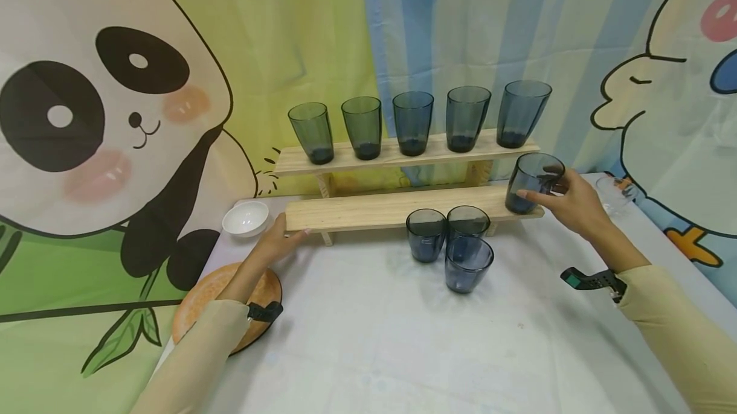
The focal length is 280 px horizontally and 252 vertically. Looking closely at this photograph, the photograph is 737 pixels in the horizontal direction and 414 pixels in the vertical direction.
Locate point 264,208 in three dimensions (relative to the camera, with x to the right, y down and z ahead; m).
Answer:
(-0.256, 0.003, 0.697)

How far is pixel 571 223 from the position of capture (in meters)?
0.446

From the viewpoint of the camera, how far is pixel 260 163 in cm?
70.0

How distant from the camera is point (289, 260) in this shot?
641 mm

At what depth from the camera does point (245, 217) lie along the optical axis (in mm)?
700

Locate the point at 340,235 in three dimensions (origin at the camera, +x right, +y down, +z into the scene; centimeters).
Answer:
(-6.8, 7.6, 67.4)

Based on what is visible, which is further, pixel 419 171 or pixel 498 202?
pixel 419 171

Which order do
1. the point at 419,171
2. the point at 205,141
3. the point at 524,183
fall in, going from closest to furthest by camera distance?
the point at 524,183 < the point at 205,141 < the point at 419,171

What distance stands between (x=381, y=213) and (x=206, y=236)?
0.427m

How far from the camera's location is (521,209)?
1.875 feet

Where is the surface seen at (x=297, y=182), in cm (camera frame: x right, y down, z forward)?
(-19.1, -7.3, 76.2)

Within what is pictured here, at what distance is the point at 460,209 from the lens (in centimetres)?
54.8

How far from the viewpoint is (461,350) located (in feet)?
1.561

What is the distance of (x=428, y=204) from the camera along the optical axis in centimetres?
61.8

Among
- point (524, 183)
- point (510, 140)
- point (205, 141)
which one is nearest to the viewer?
point (524, 183)

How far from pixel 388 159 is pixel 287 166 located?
21.9 centimetres

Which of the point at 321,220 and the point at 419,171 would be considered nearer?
the point at 321,220

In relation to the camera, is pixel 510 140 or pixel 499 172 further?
pixel 499 172

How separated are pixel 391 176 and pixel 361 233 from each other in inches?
7.38

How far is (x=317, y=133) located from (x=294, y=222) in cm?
21.9

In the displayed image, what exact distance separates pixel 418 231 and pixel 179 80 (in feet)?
1.828

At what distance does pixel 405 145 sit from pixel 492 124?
22.9 cm

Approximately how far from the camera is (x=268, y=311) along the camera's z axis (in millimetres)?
469
